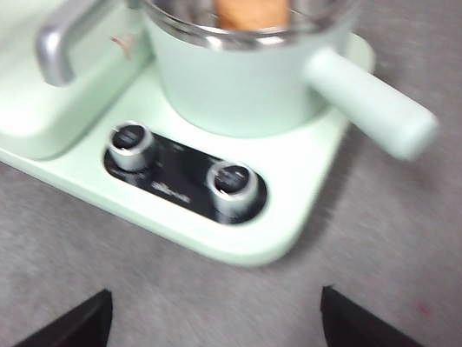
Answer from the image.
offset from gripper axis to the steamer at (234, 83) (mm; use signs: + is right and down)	+13, -55
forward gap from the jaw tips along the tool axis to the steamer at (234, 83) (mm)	174
